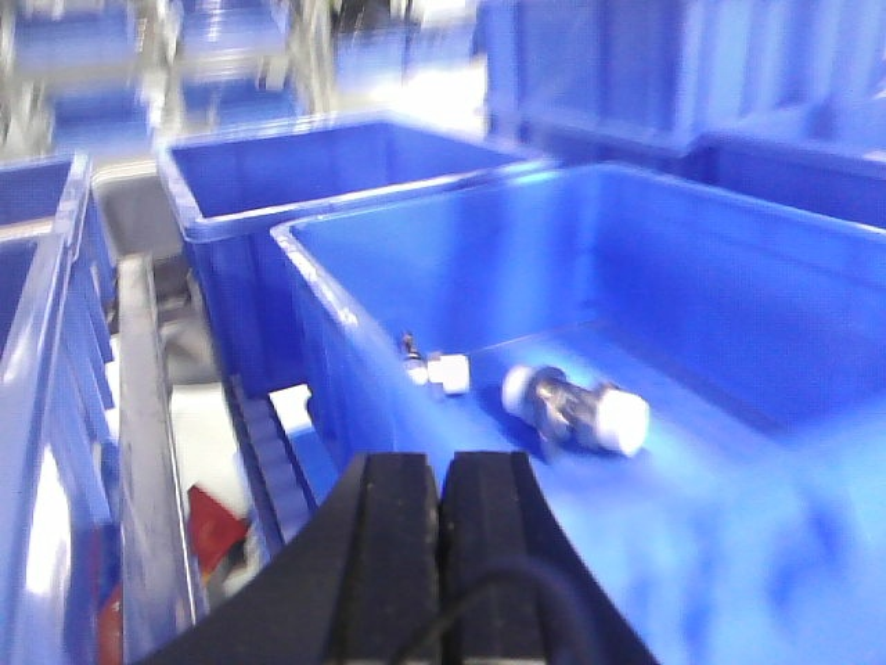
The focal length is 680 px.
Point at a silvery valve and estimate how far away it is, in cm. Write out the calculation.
Position in the image: (576, 408)
Edges: (503, 390), (647, 431)
Size in pixels = sqrt((647 - 503)^2 + (431 - 390)^2) = 150 px
True size ≈ 10.6 cm
Distance = focal length * true size / size in pixels = 680 * 10.6 / 150 = 48.1 cm
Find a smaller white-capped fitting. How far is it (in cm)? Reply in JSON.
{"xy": [439, 371], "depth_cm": 56.0}
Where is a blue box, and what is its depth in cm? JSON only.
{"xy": [775, 290], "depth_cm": 47.5}
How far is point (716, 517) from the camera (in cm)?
22.6
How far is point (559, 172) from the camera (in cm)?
62.8
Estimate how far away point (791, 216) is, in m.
0.458
